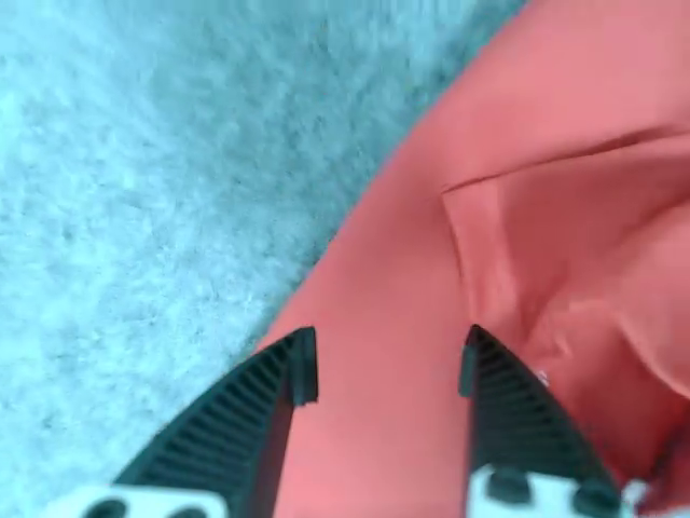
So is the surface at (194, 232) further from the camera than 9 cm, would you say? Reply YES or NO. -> YES.
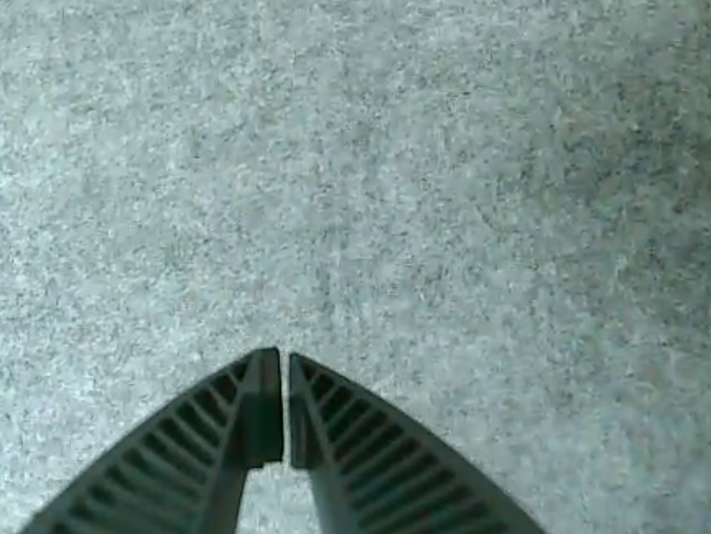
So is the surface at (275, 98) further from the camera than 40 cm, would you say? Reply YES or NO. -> NO.
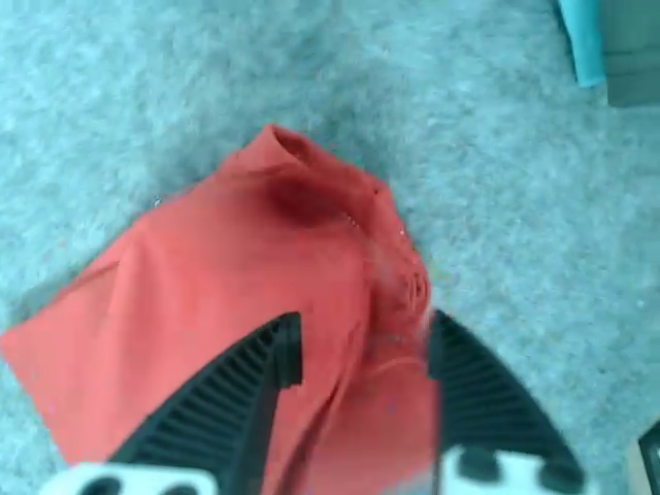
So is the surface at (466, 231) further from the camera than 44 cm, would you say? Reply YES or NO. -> NO.
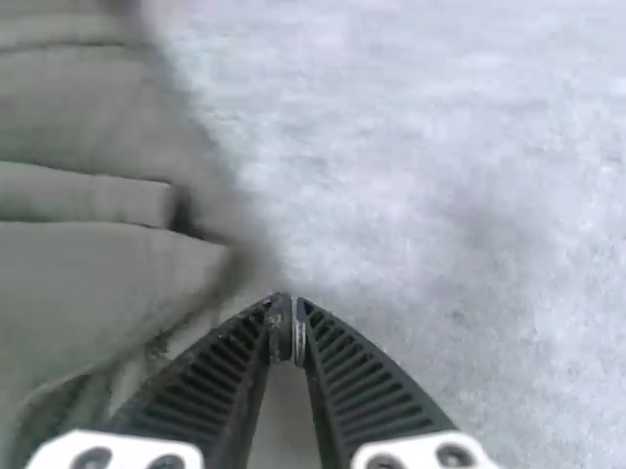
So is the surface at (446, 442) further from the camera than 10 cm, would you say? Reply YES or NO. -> NO.
